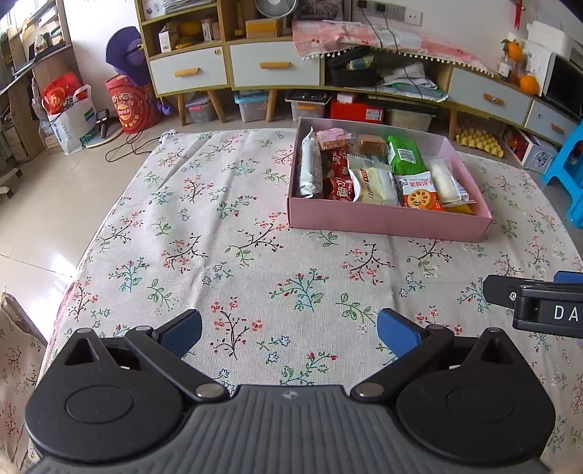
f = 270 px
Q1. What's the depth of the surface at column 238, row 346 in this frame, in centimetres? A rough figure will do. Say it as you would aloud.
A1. Twenty-three centimetres.

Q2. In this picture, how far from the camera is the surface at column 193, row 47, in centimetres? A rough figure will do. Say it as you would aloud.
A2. Eighty-six centimetres.

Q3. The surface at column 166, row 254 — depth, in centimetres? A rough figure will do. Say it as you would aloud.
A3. Twenty-nine centimetres.

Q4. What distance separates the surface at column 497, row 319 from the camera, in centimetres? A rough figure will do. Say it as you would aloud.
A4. Twenty-three centimetres.

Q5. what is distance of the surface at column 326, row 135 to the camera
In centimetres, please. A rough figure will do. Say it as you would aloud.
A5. Thirty-two centimetres.

